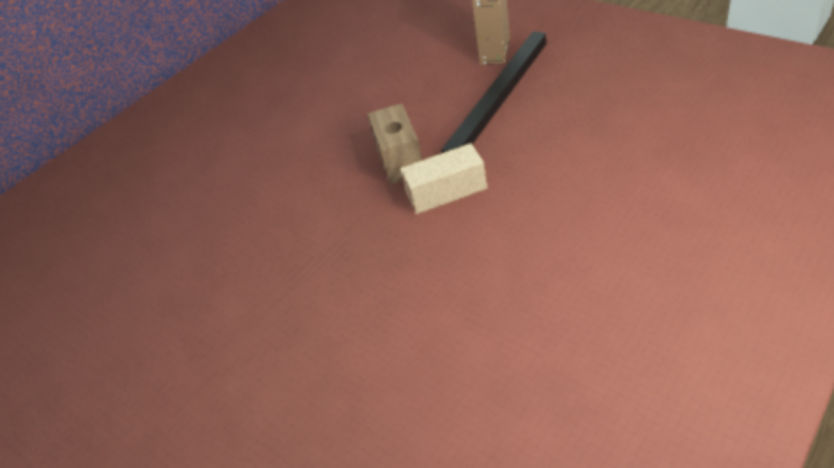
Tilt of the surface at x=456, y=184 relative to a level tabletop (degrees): 90
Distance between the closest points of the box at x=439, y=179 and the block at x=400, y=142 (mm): 24
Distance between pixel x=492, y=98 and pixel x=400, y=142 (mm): 171
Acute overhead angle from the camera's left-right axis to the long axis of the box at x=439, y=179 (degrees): 19
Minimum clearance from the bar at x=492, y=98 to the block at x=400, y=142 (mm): 29
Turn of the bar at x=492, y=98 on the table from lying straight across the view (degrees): 60
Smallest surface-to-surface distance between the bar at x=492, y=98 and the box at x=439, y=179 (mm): 20
